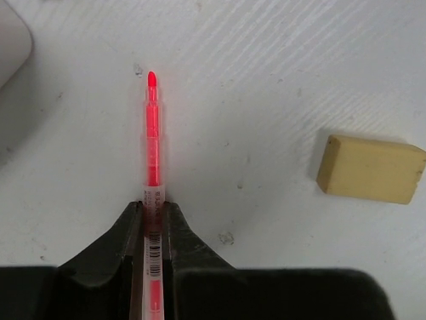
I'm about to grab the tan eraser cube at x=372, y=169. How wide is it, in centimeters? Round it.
Probably around 2 cm.
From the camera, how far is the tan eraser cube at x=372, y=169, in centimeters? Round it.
12 cm, roughly.
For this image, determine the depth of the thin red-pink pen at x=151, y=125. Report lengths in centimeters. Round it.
Roughly 13 cm from the viewpoint.
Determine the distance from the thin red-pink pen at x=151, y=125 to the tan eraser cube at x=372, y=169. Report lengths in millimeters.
Roughly 86 mm in a straight line.
